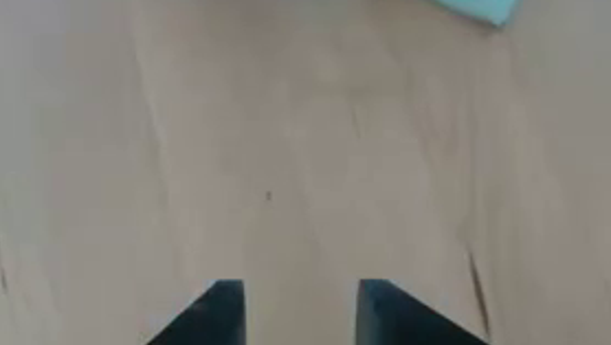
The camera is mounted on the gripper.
please estimate depth for the surface at (409, 53)
A) 11 inches
B) 5 inches
C) 3 inches
D) 1 inch
A

depth of the surface at (330, 104)
A) 6 inches
B) 19 inches
C) 34 inches
D) 11 inches
D

From the camera, how far is the surface at (596, 218)?
A) 5 inches
B) 10 inches
B

What's the depth to the surface at (440, 165)?
A) 11 inches
B) 6 inches
C) 2 inches
D) 4 inches
A

Please tell me the depth of the surface at (449, 176) as seen from the camera.
A) 10 inches
B) 3 inches
C) 6 inches
A

Measure how far the surface at (181, 225) and the surface at (330, 104) are from each other.
A) 6 inches
B) 3 inches
B

What distance separates the surface at (409, 53) from the surface at (449, 176)?
A) 3 inches
B) 2 inches
B

Tell me if the surface at (181, 225) is beyond 6 inches from the camera.
A) Yes
B) No
A

